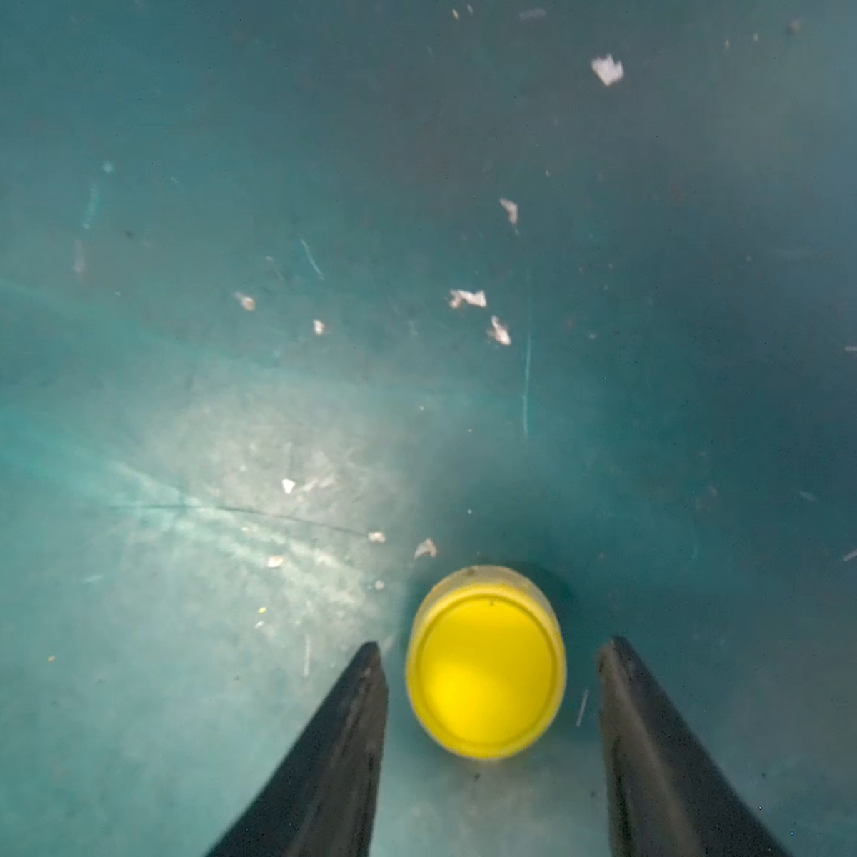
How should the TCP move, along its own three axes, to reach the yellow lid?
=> left: 0.000 metres, up: 0.002 metres, forward: 0.001 metres
